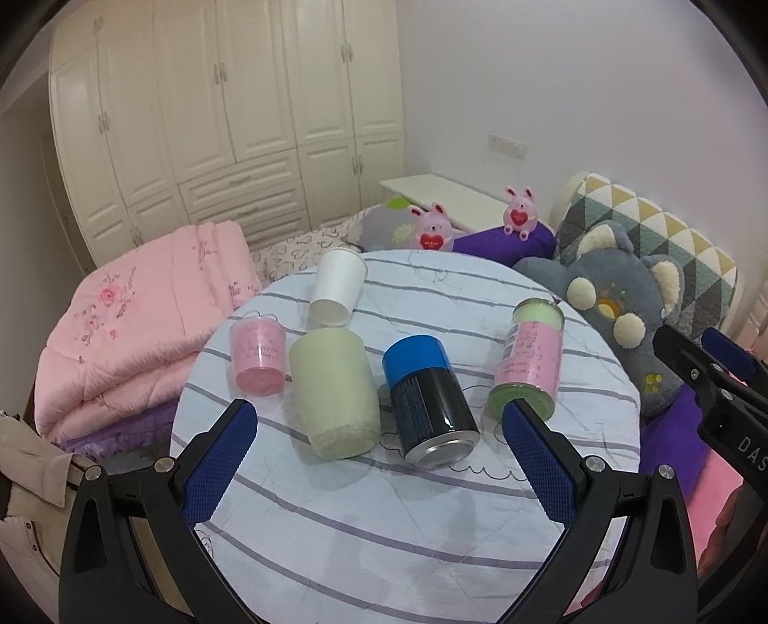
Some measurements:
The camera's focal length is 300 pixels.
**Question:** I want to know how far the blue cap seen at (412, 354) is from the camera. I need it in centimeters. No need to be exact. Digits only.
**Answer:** 26

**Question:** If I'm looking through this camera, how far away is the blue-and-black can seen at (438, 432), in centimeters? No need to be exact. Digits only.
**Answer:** 20

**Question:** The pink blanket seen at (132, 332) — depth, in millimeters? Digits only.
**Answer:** 640

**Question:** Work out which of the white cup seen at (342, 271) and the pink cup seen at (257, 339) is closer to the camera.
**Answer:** pink cup

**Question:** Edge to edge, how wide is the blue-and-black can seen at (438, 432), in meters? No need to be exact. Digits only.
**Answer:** 0.06

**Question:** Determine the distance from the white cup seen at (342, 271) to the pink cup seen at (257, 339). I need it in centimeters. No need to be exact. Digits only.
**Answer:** 14

